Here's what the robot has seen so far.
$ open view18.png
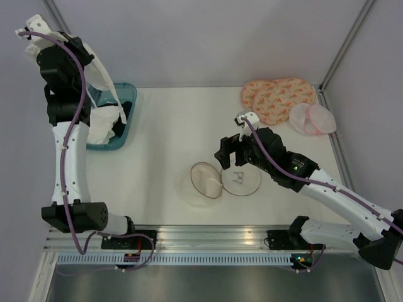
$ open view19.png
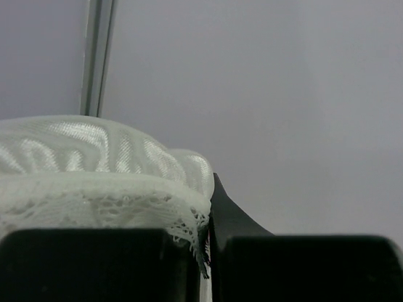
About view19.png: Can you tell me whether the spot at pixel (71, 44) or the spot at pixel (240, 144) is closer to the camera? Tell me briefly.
the spot at pixel (71, 44)

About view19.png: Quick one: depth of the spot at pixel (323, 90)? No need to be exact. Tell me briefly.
Roughly 427 mm from the viewpoint.

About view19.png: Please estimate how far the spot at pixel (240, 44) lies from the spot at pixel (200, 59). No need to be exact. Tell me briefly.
The distance is about 66 mm.

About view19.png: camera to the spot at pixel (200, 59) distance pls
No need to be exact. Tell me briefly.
About 439 mm.

